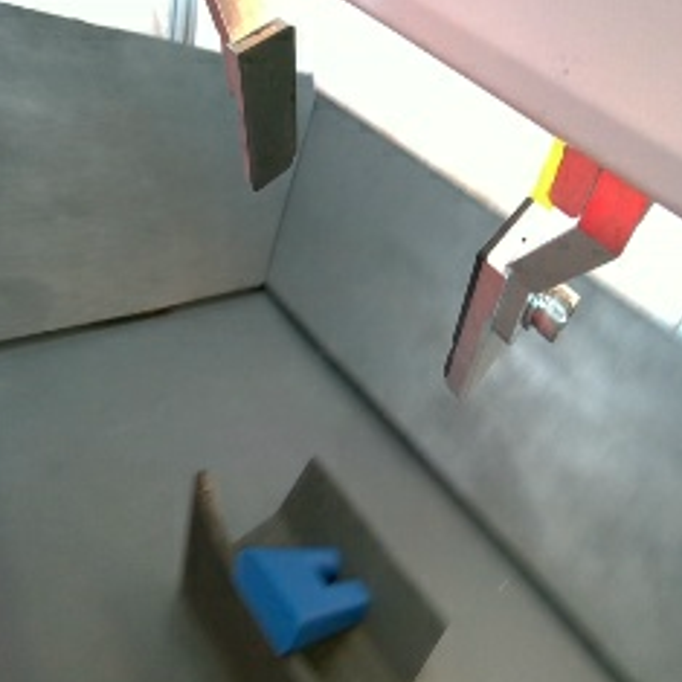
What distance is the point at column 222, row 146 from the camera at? 19.6 inches
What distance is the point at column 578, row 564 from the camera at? 13.9 inches
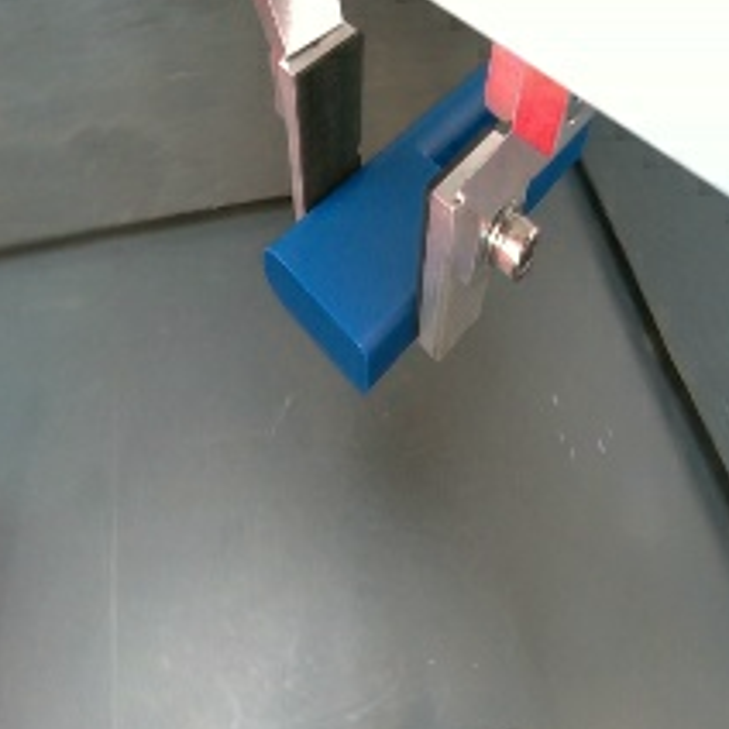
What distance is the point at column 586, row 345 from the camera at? 10.1 inches
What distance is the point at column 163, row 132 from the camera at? 10.4 inches
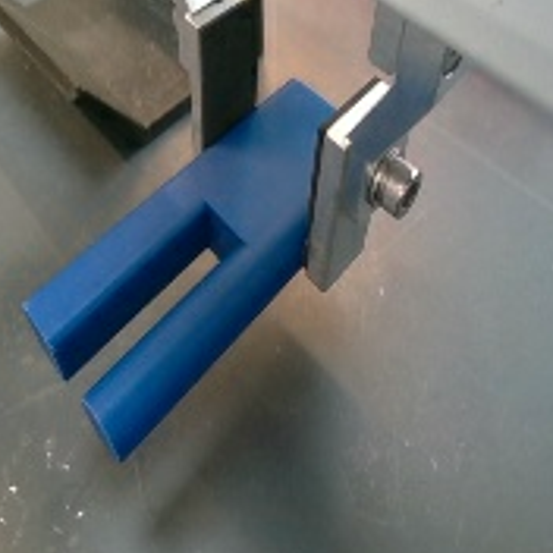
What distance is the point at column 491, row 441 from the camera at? 6.4 inches
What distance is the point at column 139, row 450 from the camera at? 6.2 inches
